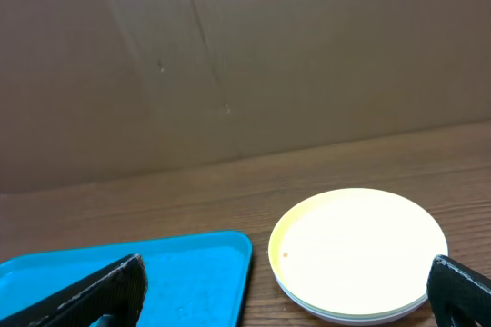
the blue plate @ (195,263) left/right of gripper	Left.
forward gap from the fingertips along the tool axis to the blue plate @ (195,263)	214 mm.
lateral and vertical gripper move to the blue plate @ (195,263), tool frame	Left by 115 mm / down by 201 mm.
